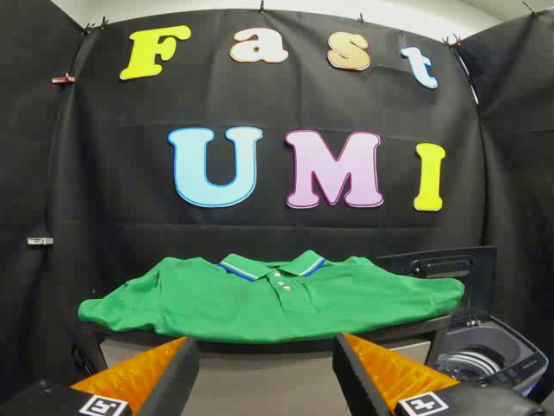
Between the desk seen at <264, 389> and the surface at <227, 186>, the distance is 78 cm.
Relative to the camera, the desk seen at <264, 389> sits at a depth of 23 cm.
From where the picture was taken, the surface at <388, 259> is about 55 cm away.
Relative to the camera, the surface at <227, 186> sits at a depth of 94 cm.
Of the surface at <398, 132> and the surface at <112, 174>, nearest the camera position is the surface at <112, 174>.
From the lens, the surface at <180, 252> is about 92 cm away.
Between the surface at <232, 274> and the surface at <112, 174>, the distance is 73 cm.
The distance between the lens and the surface at <169, 140> is 90 cm.
